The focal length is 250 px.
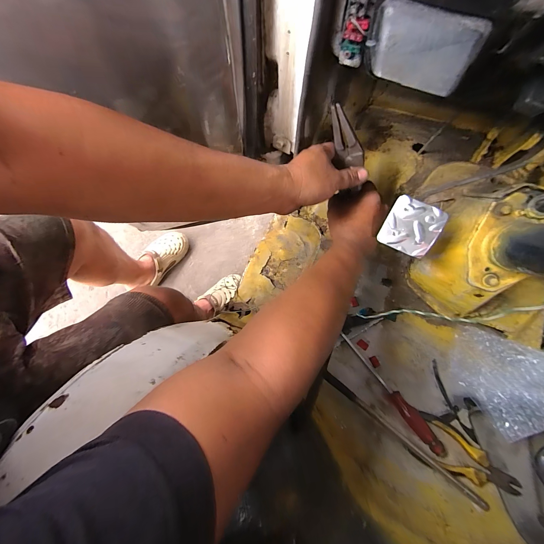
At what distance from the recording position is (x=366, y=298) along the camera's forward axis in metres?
0.497

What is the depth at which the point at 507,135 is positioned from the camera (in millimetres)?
438

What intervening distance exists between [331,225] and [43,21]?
1.229ft

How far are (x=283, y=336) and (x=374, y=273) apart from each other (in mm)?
339

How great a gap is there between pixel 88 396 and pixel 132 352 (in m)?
0.057

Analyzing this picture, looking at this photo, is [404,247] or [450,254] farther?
[450,254]

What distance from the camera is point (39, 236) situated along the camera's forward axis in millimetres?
449

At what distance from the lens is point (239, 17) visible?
0.917ft

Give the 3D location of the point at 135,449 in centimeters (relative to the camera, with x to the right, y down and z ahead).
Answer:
(-7.8, 10.2, 14.7)

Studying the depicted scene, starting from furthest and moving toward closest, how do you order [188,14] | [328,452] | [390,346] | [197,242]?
[197,242] → [390,346] → [328,452] → [188,14]

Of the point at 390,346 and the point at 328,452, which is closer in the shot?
the point at 328,452

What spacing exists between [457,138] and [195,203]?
523 mm

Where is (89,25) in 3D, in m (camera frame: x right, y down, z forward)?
(-0.162, -0.220, 0.227)

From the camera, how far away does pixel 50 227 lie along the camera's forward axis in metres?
0.460

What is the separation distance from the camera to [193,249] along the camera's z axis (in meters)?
1.053

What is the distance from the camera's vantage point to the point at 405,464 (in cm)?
40.2

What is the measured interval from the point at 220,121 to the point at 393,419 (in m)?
0.529

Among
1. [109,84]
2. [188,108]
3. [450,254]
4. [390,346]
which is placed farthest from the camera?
[390,346]

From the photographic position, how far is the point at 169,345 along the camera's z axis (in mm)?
329

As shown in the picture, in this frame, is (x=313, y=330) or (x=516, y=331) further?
(x=516, y=331)

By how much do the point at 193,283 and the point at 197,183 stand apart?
802 millimetres

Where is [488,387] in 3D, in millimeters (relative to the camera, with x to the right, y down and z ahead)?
(323, 172, 380)

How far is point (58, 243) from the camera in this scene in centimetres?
46.9
